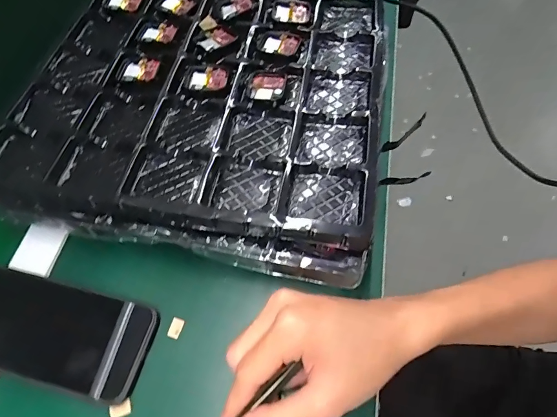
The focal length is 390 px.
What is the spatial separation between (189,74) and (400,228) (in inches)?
38.84

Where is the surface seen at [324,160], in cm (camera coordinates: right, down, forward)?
(4.0, -4.2, 34.2)

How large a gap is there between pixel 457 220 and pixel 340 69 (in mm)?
963

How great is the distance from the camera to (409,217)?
3.983ft

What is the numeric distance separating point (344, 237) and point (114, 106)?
257mm

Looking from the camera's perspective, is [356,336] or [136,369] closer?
[356,336]

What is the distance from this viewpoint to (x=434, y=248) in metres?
1.25

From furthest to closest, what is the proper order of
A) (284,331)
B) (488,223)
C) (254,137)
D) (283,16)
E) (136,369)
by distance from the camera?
(488,223) > (283,16) > (254,137) > (136,369) > (284,331)

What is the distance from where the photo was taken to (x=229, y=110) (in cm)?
36.5

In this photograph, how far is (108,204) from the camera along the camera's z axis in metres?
0.31

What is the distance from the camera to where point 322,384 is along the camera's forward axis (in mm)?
250

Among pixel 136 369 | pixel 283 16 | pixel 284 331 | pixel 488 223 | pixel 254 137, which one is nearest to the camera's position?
pixel 284 331

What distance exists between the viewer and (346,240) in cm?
29.0

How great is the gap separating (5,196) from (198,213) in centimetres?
17.0

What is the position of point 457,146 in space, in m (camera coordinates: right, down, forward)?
(0.585, -0.202, 1.279)

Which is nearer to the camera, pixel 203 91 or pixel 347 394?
pixel 347 394

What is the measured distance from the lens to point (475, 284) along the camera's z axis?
344 millimetres

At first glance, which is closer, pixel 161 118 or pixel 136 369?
pixel 136 369

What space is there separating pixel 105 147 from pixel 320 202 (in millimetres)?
199

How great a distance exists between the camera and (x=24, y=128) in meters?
0.35

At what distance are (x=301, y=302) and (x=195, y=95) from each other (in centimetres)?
23.2

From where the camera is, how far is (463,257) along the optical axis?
4.070ft

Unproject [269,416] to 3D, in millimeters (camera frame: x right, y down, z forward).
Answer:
(-6, 136, 256)
